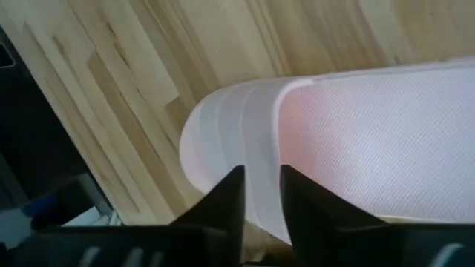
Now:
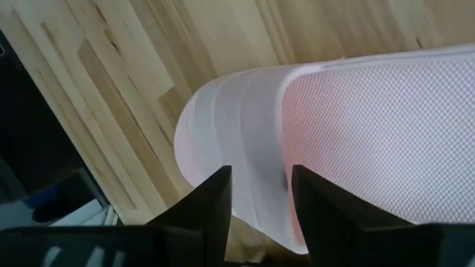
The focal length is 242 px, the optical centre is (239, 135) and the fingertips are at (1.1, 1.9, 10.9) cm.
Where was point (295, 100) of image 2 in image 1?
[290, 110]
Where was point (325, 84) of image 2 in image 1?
[316, 95]
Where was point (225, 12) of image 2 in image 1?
[226, 29]
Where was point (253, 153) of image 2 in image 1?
[254, 157]
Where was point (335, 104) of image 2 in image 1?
[326, 112]
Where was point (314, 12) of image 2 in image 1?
[306, 30]
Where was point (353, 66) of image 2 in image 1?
[340, 79]
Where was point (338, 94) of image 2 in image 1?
[328, 103]
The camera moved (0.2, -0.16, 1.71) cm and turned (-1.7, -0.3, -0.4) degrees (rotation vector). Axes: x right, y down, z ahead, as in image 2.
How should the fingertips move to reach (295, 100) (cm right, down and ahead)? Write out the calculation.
In image 1: (290, 110)
Lens distortion: small
Without the rotation = (290, 110) rotated by (1.7, 0.3, 0.4) degrees = (292, 103)
Disparity in x = 292 − 295 = -3 px, too small to triangulate
Estimated depth ≈ 14.4 cm
Right of the camera = (x − centre x) × depth / focal length = (295 − 239) × 14.4 / 242 = 3.3 cm
Down from the camera = (y − centre y) × depth / focal length = (100 − 135) × 14.4 / 242 = -2.1 cm
From the fingertips = (right, down, depth) − fingertips = (3.3, -2.1, 14.4) − (1.1, 1.9, 10.9) = (2.2, -4.0, 3.5) cm
Between the fingers? no
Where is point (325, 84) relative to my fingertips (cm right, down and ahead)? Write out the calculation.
In image 1: (316, 95)
Lens distortion: small
Without the rotation = (316, 95) rotated by (1.7, 0.3, 0.4) degrees = (318, 88)
Disparity in x = 318 − 325 = -7 px, too small to triangulate
Estimated depth ≈ 13.4 cm
Right of the camera = (x − centre x) × depth / focal length = (325 − 239) × 13.4 / 242 = 4.8 cm
Down from the camera = (y − centre y) × depth / focal length = (84 − 135) × 13.4 / 242 = -2.8 cm
From the fingertips = (right, down, depth) − fingertips = (4.8, -2.8, 13.4) − (1.1, 1.9, 10.9) = (3.7, -4.7, 2.5) cm
Between the fingers? no
